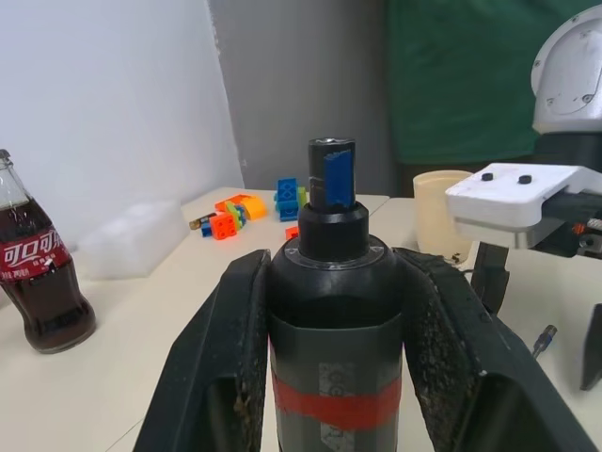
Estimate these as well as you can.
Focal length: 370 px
> Looking at this photo, what's the depth of the electric screwdriver at x=336, y=311? Reply in plain English.
The estimated depth of the electric screwdriver at x=336, y=311 from the camera is 7.9 centimeters.
> I want to know how far the point at x=392, y=398 is from the camera. Reply in plain English.
Judging by eye, the point at x=392, y=398 is 9.0 centimeters from the camera.
> Please give distance of the electric screwdriver at x=336, y=311 from the point at x=377, y=325. Reply in plain English.
As the crow flies, the electric screwdriver at x=336, y=311 to the point at x=377, y=325 is 1.0 centimeters.
> Which of the point at x=199, y=324 and the point at x=576, y=72 is at the front, depth-wise? Reply in plain English.
Between the point at x=199, y=324 and the point at x=576, y=72, the one more in the foreground is the point at x=199, y=324.
> What's the depth to the point at x=149, y=249? Reply in plain English.
The camera sees the point at x=149, y=249 at a depth of 49.1 centimeters.
